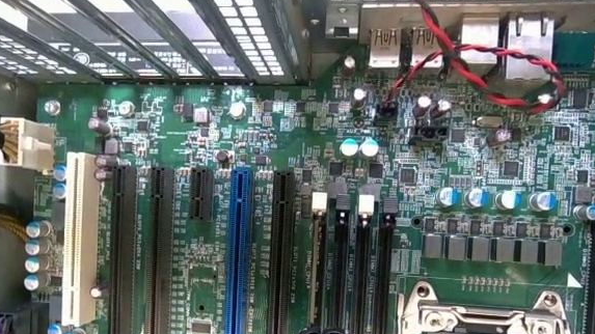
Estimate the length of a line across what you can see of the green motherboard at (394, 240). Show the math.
Physical size ≈ 23.6 cm
Endpoints: (98, 258), (587, 229)
Apparent size = √((587 - 98)² + (258 - 229)²) = 490 px
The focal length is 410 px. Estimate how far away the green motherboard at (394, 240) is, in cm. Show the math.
Distance from the camera = focal length · physical size / apparent size = 410 · 23.6 / 490 = 19.7 cm
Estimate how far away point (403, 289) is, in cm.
19.2
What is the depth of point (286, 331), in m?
0.199
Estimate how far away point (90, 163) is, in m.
0.201
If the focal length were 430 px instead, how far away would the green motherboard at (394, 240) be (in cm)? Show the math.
Distance from the camera = focal length · physical size / apparent size = 430 · 23.6 / 490 = 20.7 cm
